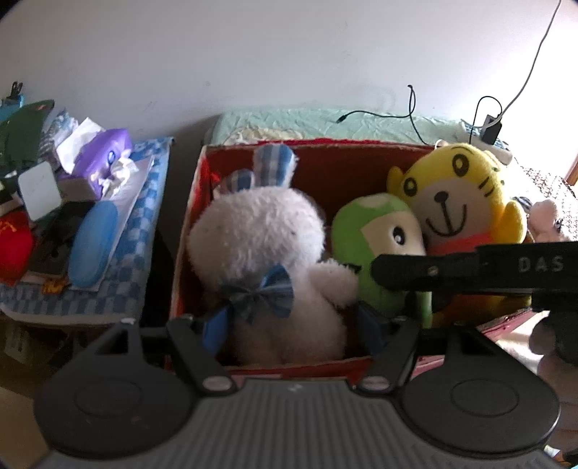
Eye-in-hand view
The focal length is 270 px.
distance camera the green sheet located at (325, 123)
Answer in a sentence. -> Measured from the camera, the green sheet located at (325, 123) is 539 millimetres away.
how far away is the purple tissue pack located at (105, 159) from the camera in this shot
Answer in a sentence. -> The distance between the lens and the purple tissue pack located at (105, 159) is 373 millimetres.
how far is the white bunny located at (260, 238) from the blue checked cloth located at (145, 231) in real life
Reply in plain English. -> Straight-line distance, the blue checked cloth located at (145, 231) to the white bunny located at (260, 238): 297 millimetres.
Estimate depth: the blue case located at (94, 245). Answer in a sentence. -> From the lens, the blue case located at (94, 245) is about 287 millimetres away.
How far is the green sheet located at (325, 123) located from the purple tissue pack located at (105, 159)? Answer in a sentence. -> The straight-line distance between the green sheet located at (325, 123) and the purple tissue pack located at (105, 159) is 448 millimetres.
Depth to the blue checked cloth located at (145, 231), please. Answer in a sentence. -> Measured from the camera, the blue checked cloth located at (145, 231) is 350 millimetres away.
